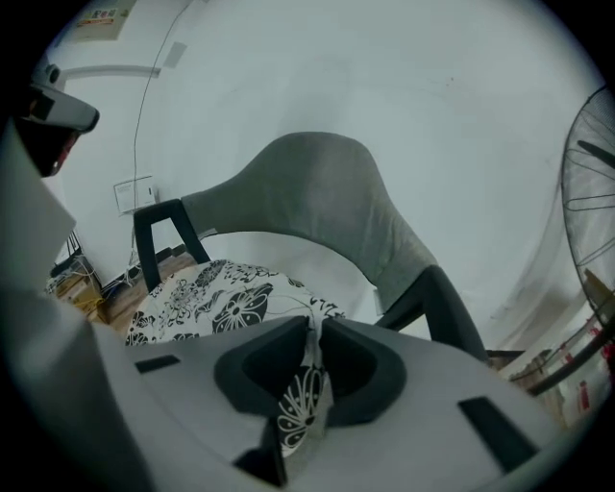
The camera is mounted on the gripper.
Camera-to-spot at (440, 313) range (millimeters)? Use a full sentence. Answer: The spot at (440, 313) is at a depth of 93 millimetres.
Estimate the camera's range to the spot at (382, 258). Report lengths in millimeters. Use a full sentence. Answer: The depth of the spot at (382, 258) is 224 millimetres.
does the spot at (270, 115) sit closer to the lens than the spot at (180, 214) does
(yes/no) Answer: No.
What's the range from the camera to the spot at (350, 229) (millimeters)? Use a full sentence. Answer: The z-distance from the camera to the spot at (350, 229) is 297 millimetres.
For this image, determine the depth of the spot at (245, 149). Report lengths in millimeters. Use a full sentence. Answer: The spot at (245, 149) has a depth from the camera of 468 millimetres.
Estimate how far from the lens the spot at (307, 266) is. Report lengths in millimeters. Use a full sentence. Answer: The distance between the lens and the spot at (307, 266) is 565 millimetres.
